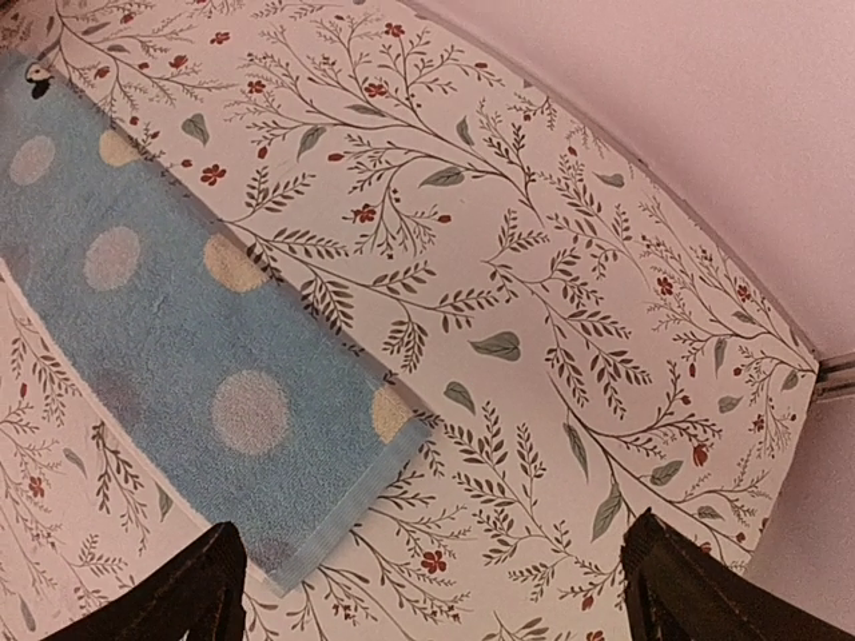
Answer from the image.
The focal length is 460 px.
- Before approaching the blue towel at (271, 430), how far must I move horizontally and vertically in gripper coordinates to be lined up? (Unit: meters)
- Move 0.088m to the left and 0.070m down.
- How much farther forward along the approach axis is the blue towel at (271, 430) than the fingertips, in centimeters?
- 12.6cm along the approach axis.
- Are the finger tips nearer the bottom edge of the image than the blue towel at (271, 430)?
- Yes.
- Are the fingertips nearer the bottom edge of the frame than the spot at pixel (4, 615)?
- No.
